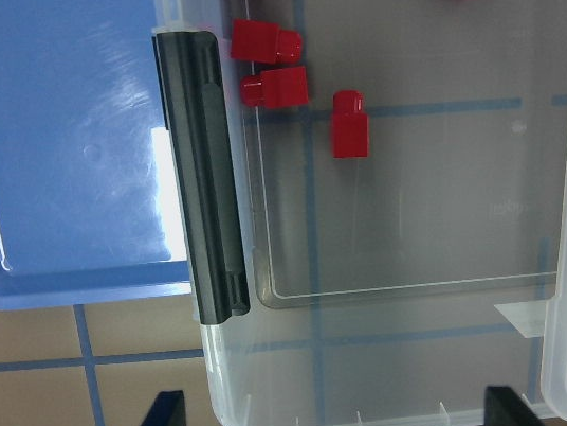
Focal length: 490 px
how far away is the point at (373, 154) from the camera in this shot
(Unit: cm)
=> Somewhere near 46.5 cm.
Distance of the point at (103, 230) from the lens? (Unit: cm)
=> That's 47.3 cm.
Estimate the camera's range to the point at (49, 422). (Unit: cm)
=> I'd estimate 52.6 cm.
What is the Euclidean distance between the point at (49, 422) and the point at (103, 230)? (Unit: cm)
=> The distance is about 22.8 cm.
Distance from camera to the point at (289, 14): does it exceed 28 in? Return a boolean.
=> False
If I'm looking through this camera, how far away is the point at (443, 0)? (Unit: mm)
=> Close to 433 mm.
